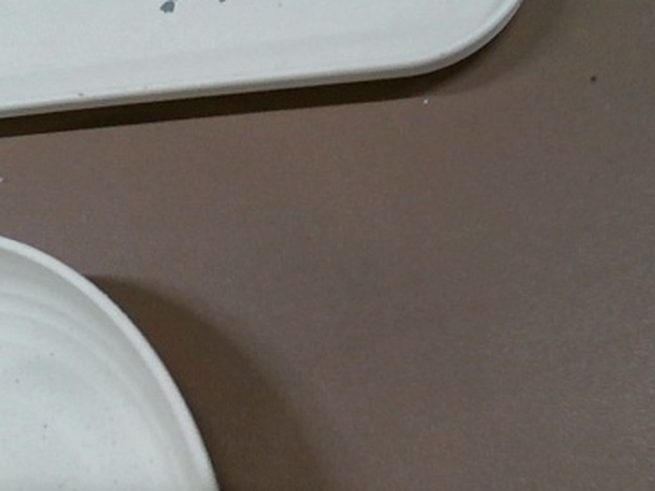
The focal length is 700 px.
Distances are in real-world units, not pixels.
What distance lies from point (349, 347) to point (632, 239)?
73 millimetres

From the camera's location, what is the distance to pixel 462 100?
0.647ft

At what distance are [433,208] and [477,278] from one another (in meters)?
0.02

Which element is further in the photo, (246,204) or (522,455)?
(246,204)

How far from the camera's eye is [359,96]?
0.674 feet

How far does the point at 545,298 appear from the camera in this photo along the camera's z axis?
0.17 metres

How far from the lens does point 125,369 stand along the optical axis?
0.605ft

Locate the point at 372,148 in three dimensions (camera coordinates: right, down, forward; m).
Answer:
(0.012, -0.027, 0.199)

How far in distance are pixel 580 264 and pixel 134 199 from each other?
128mm

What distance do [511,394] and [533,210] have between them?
47 mm

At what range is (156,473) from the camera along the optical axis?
0.587 ft

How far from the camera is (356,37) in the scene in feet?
0.68

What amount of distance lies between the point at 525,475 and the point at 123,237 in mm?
131

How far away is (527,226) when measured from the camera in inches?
7.15

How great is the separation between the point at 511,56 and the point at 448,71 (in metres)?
0.02

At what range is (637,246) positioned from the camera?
0.17 m

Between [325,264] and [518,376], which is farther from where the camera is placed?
[325,264]

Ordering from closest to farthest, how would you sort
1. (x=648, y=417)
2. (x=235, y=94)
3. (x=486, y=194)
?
1. (x=648, y=417)
2. (x=486, y=194)
3. (x=235, y=94)

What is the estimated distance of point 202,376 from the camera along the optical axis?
0.19 m

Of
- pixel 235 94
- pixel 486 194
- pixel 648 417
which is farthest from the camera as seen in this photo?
pixel 235 94

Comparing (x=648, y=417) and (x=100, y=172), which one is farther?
(x=100, y=172)

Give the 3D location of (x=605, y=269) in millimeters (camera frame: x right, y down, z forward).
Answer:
(66, 6, 174)

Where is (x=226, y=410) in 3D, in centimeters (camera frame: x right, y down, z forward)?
(-2.7, 4.5, 18.5)
